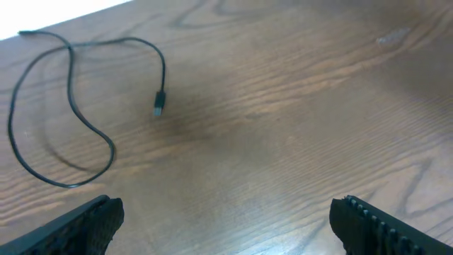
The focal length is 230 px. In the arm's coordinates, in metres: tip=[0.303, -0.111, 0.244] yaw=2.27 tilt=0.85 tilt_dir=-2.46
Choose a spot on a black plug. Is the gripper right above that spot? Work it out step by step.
Black plug: at (159, 102)
Spot straight below the gripper: (223, 220)
Gap right in the picture ≈ -0.111 m
Gap up in the picture ≈ 0.183 m
Picture right, in the arm's axes = (cos(yaw), sin(yaw)) = (cos(2.27), sin(2.27)) = (-0.644, 0.765)
Picture up, in the arm's axes = (-sin(yaw), cos(yaw)) = (-0.765, -0.644)
Move = gap right × picture right + gap up × picture up = -0.111 × (-0.644, 0.765) + 0.183 × (-0.765, -0.644) = (-0.069, -0.203) m
Goal = tip + move = (0.303, -0.111) + (-0.069, -0.203) = (0.234, -0.314) m
Distance to move = √((-0.069)² + (-0.203)²) = 0.214 m
Lined up (within 0.02 m)? 0.214 ≥ 0.02, so no
